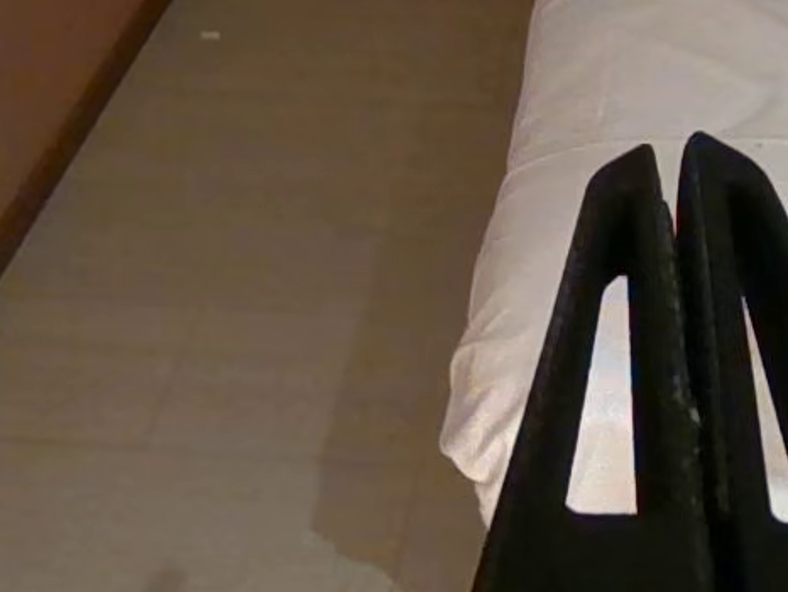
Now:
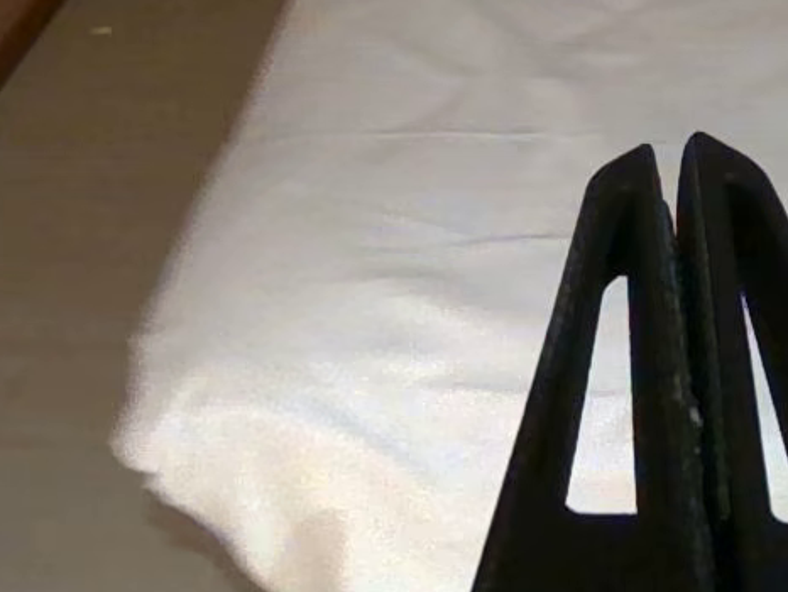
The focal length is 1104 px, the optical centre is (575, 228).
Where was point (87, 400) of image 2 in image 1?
[241, 408]
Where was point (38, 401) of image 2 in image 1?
[191, 410]
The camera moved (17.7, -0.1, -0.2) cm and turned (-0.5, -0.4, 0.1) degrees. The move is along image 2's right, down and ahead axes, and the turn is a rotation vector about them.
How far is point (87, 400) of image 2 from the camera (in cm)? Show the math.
Match in image 1: (241, 408)
Lens distortion: small
Without the rotation = (241, 408) rotated by (0.5, 0.4, -0.1) degrees = (250, 398)
Disparity in x = 250 - 87 = 163 px
Pixels from centre = 250 - 575 = -325 px
Depth = (focal length * move right - pixels from centre * move ahead) / disparity = (1104 * 17.7 - (-325) * (-0.2)) / 163 = (19540.8 - 65) / 163 = 19475.8 / 163 = 119.5 cm
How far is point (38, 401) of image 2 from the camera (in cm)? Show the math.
Match in image 1: (191, 410)
Lens distortion: small
Without the rotation = (191, 410) rotated by (0.5, 0.4, -0.1) degrees = (200, 400)
Disparity in x = 200 - 38 = 162 px
Pixels from centre = 200 - 575 = -375 px
Depth = (focal length * move right - pixels from centre * move ahead) / disparity = (1104 * 17.7 - (-375) * (-0.2)) / 162 = (19540.8 - 75) / 162 = 19465.8 / 162 = 120.2 cm
